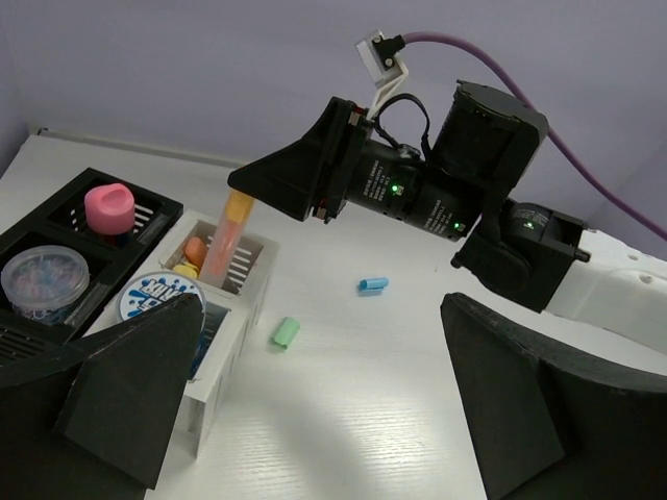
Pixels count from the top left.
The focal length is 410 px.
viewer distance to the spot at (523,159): 29 cm.
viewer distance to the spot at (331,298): 58 cm.
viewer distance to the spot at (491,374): 10 cm.
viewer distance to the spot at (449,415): 51 cm.
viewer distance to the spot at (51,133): 66 cm.
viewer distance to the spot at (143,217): 43 cm.
